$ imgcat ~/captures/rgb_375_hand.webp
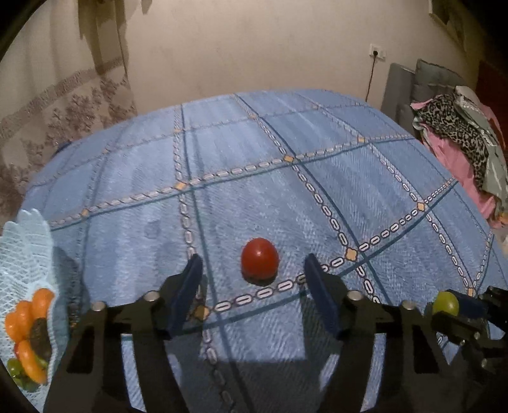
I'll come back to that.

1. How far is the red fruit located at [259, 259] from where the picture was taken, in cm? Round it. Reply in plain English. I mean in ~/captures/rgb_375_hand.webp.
The image puts the red fruit located at [259, 259] at a depth of 12 centimetres.
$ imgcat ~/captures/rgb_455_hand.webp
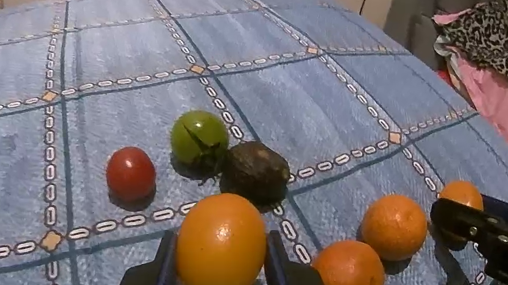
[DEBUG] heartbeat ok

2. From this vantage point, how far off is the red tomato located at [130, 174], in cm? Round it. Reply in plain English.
In this image, the depth of the red tomato located at [130, 174] is roughly 16 centimetres.
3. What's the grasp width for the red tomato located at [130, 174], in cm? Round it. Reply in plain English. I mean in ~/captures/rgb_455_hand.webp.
The red tomato located at [130, 174] measures 3 centimetres across.
